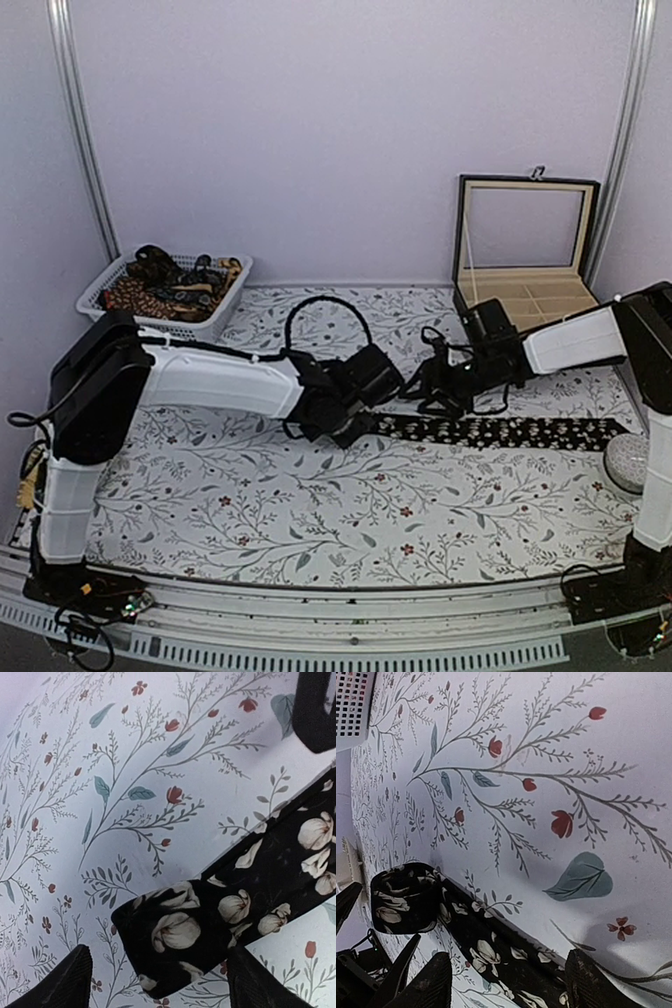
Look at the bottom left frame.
I need to line up with the small roll @ [178, 933]. How far sideways? Tell me briefly.
Answer: 0.007 metres to the right, roughly.
How far away from the viewer does the small roll @ [178, 933] sit? Tell me briefly.
Answer: Somewhere near 0.084 metres.
Give the vertical distance between the gripper's pointing direction and the small roll @ [178, 933] in the hand-mounted camera view. Tell me briefly.
Answer: Roughly 0.019 metres up.
